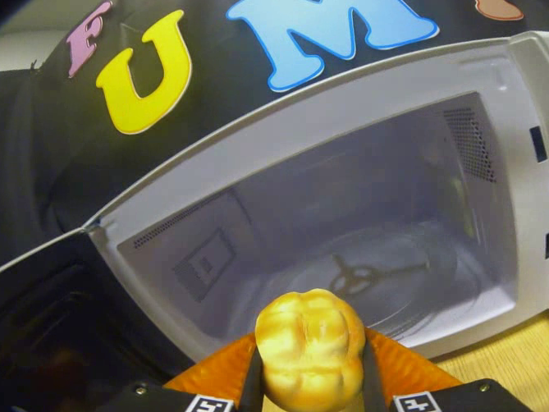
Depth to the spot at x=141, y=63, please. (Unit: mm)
Close to 493 mm.
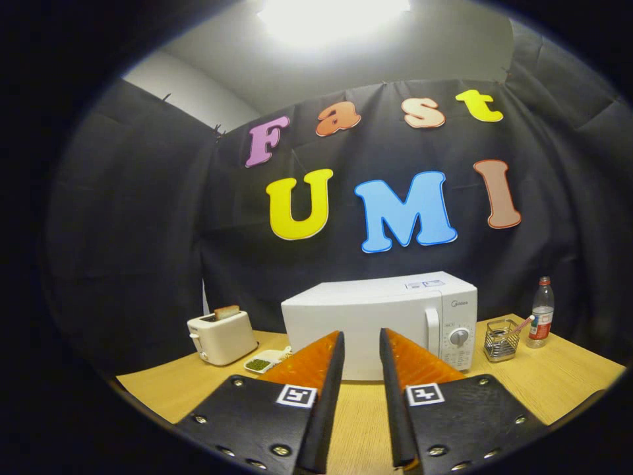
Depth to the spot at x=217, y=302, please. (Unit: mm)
Close to 989 mm.
